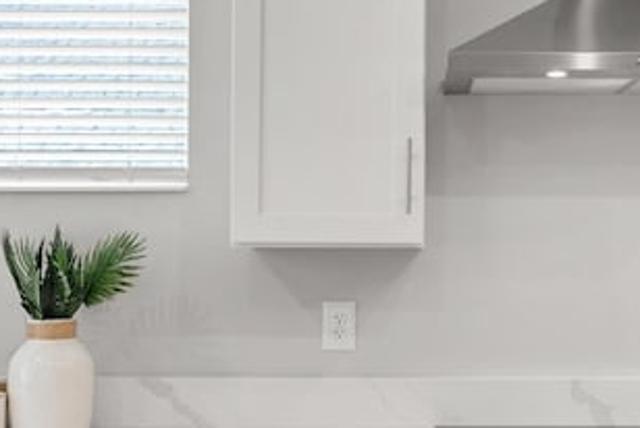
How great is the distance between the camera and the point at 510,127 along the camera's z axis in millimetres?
2855

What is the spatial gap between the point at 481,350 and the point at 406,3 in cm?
84

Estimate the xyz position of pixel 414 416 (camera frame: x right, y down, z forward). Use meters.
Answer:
(0.22, 0.47, 2.82)

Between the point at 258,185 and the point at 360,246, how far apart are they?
0.25 metres

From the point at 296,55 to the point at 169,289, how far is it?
0.68 metres

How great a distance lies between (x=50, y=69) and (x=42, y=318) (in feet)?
2.03

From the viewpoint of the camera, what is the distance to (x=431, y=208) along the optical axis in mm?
2863

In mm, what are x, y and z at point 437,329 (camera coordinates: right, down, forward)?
(276, 272, 2864)

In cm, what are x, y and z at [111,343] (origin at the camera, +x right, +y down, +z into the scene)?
(-49, 31, 293)

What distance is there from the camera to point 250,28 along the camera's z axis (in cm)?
259

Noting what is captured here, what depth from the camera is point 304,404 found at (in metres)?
2.85

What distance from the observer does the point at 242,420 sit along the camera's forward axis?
2.86 m

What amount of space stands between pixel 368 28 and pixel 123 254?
0.75 metres

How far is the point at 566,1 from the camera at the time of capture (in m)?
2.63

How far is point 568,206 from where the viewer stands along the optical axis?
285 cm

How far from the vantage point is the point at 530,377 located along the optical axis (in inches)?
112

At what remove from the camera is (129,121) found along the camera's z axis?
2.95 m

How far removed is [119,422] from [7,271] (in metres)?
0.45
